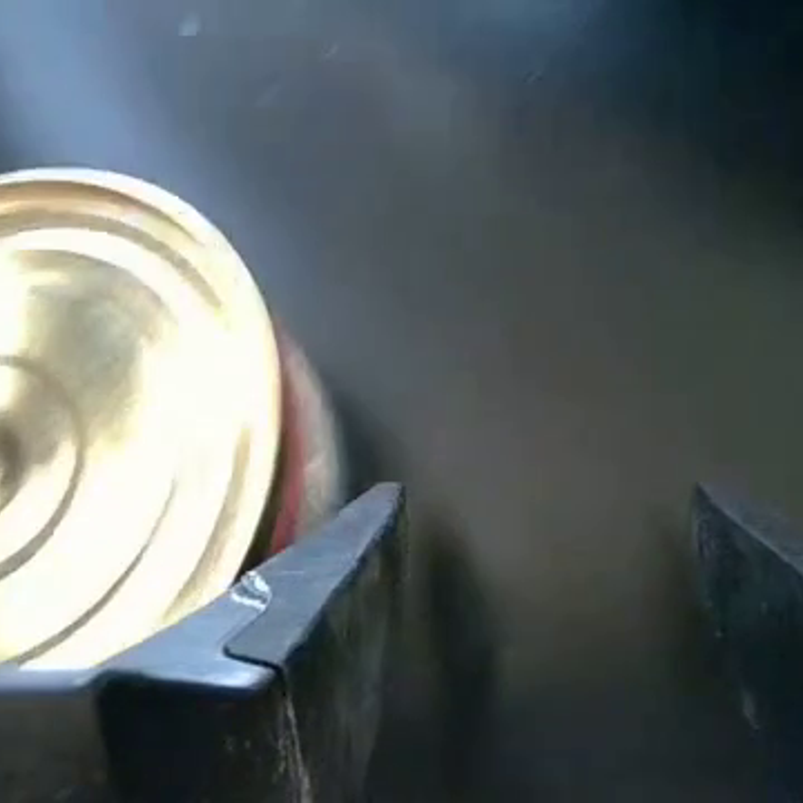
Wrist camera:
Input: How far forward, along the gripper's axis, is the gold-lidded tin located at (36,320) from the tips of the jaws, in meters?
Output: 0.010
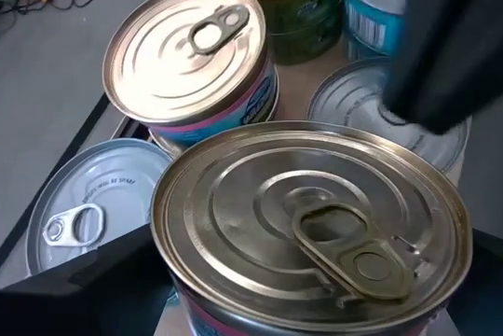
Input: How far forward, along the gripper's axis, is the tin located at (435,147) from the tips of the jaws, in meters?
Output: 0.080
